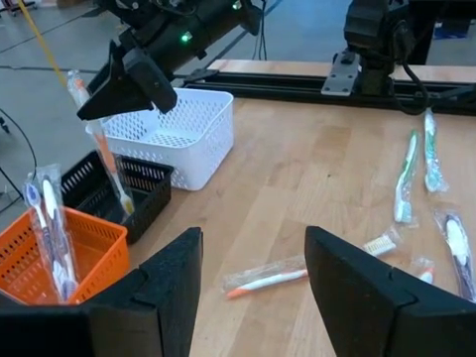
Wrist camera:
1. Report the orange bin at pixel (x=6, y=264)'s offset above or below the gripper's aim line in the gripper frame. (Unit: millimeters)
Should be 166 mm down.
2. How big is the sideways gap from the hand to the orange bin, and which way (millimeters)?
Close to 267 mm to the left.
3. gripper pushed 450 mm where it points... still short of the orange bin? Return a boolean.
False
